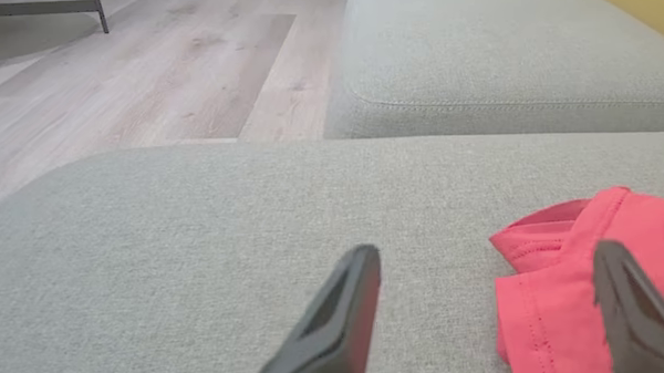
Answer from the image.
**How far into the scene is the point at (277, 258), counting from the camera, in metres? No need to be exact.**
0.33 m.

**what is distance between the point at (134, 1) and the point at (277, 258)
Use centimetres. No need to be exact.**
270 cm.

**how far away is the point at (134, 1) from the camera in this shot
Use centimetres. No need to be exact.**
275 cm.

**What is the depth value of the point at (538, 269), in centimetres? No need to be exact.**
25 cm.

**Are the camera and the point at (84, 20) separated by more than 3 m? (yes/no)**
No.

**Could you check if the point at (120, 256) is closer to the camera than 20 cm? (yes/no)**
No.

